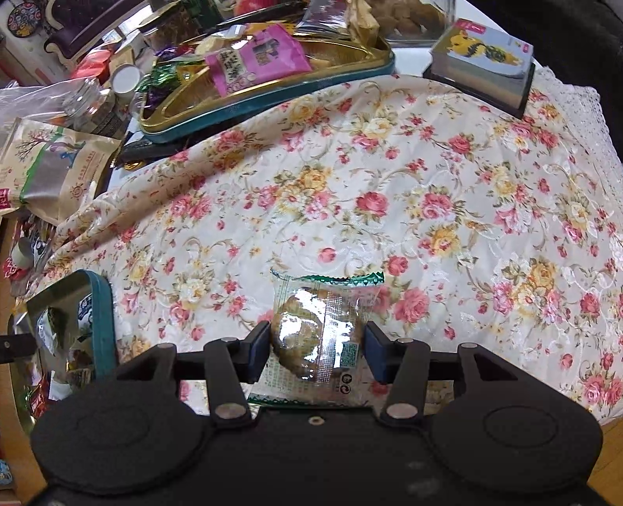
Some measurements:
Of the two, pixel x=544, y=300 and pixel x=331, y=423, which one is farther back? Pixel x=544, y=300, by depth.
Do you think pixel x=542, y=294 or pixel x=188, y=25 is closer to the camera? Pixel x=542, y=294 is nearer the lens.
Is pixel x=430, y=41 further back in the scene than pixel x=474, y=115? Answer yes or no. Yes
is pixel x=292, y=321 further away than 6 cm from cam
Answer yes or no. Yes
How far are pixel x=474, y=115 and pixel x=430, y=41 from each other? ~14.9 cm
what's the real distance pixel x=542, y=294 to pixel x=331, y=423 About 21.9 cm.
What is the true 3D distance from pixel x=544, y=300 to pixel x=188, y=25? Estimated: 58.4 cm.
